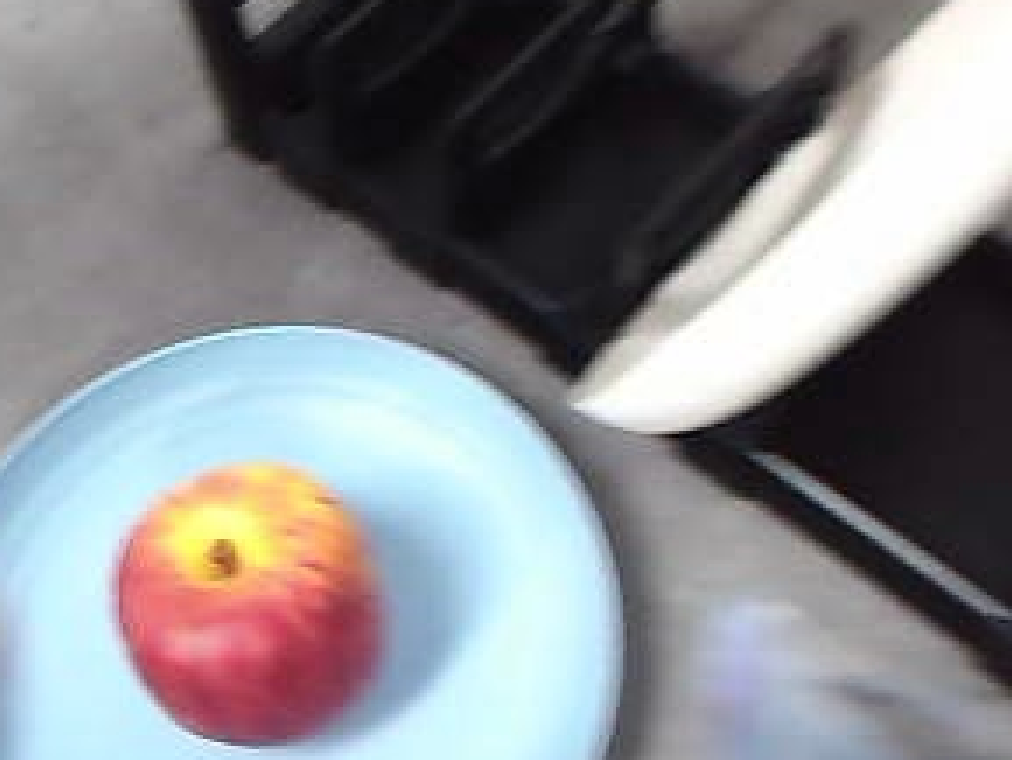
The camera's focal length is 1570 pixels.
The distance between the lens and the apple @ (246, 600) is 39.4 cm.
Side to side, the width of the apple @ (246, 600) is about 6.7 cm.
